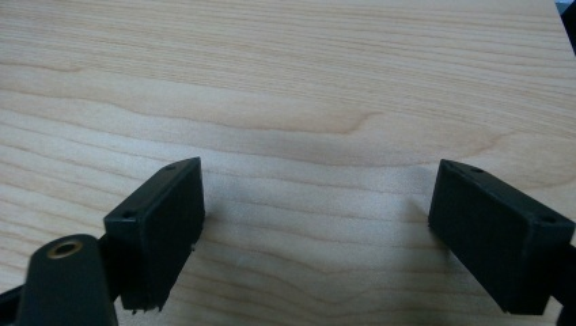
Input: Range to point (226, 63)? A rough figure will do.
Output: about 14 centimeters
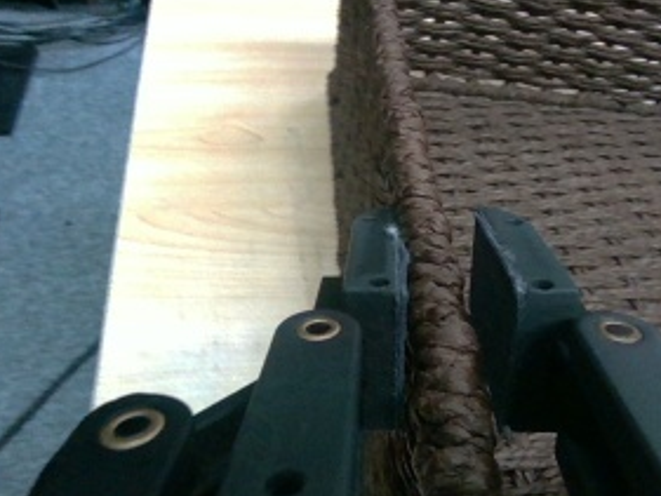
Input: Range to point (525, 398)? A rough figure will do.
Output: about 8 centimeters
